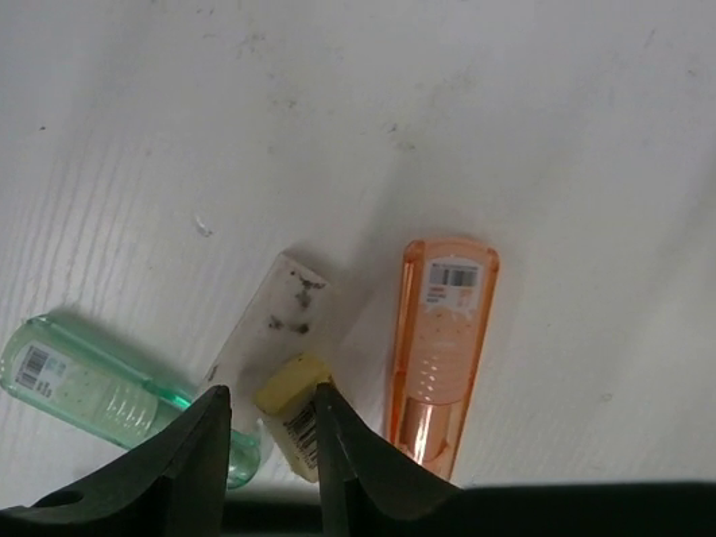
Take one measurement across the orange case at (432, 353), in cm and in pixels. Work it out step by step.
Actual size ≈ 2.5 cm
Edges: (393, 346), (478, 363)
Size in pixels = sqrt((478 - 393)^2 + (363 - 346)^2) = 87 px
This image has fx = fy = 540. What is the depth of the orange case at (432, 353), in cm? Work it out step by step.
Distance = focal length * actual size / size in pixels = 540 * 2.5 / 87 = 15.5 cm
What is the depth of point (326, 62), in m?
0.15
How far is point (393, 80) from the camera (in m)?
0.15
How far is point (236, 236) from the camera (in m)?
0.16
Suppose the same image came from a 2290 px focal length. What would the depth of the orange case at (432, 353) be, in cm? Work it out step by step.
Distance = focal length * actual size / size in pixels = 2290 * 2.5 / 87 = 65.8 cm
